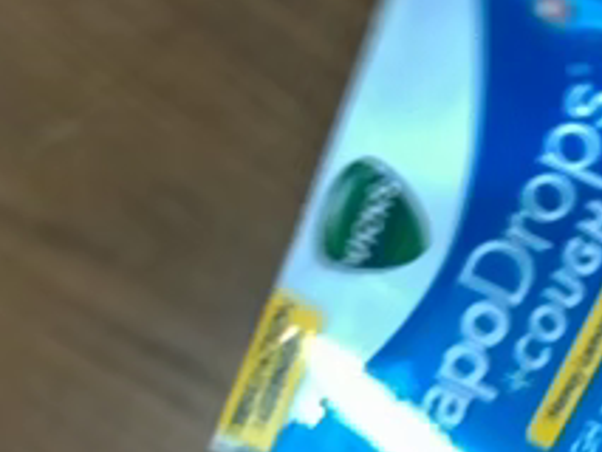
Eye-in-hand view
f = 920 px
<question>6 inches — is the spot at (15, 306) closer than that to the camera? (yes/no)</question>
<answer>no</answer>
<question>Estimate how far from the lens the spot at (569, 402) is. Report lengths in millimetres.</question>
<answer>152 millimetres</answer>
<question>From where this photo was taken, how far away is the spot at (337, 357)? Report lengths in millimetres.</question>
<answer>164 millimetres</answer>
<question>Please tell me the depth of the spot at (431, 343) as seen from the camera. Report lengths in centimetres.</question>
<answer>15.8 centimetres</answer>
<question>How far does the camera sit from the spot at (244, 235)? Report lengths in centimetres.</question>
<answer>19.7 centimetres</answer>
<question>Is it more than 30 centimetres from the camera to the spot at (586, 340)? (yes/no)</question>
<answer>no</answer>
